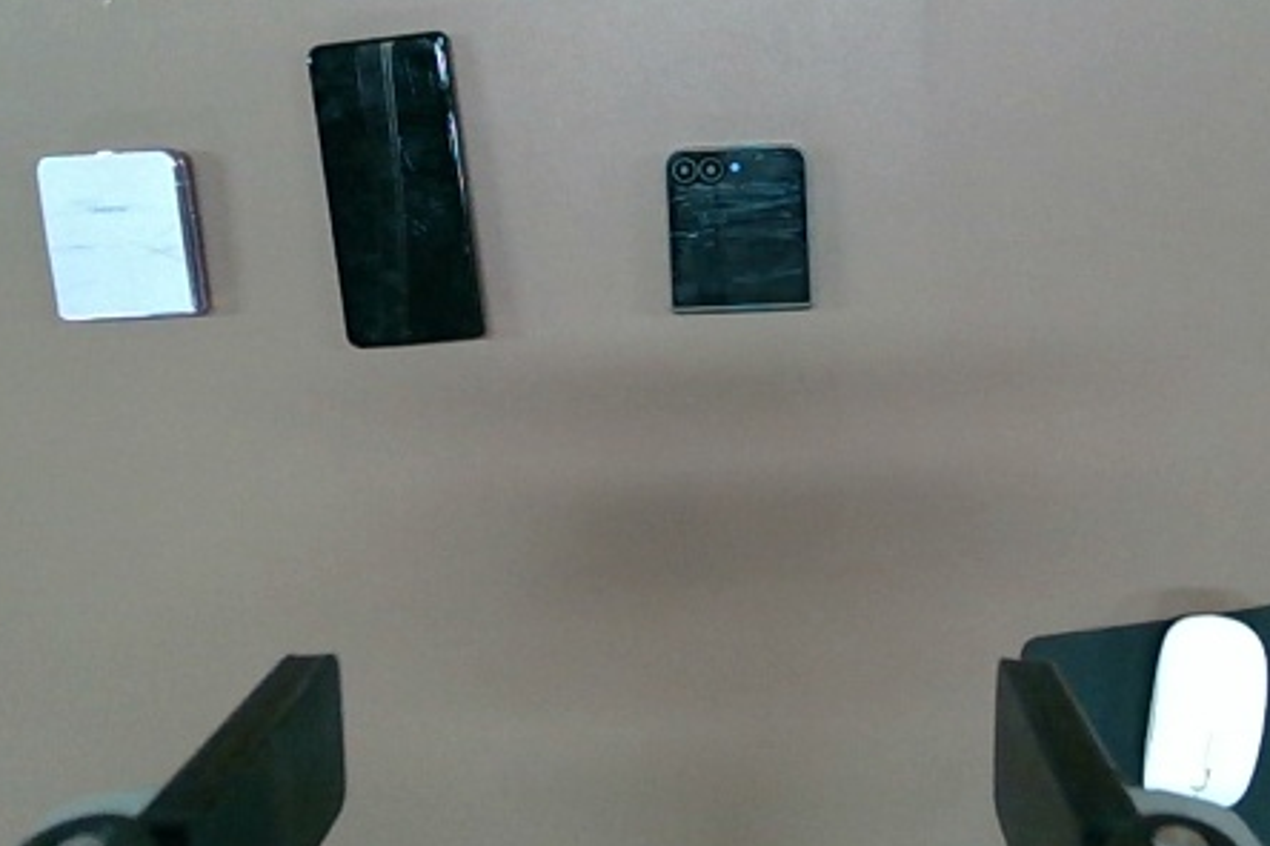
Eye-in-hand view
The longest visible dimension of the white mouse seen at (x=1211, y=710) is 0.101 meters.
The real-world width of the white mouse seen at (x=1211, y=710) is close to 0.060 meters.
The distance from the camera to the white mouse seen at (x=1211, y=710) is 0.579 meters.
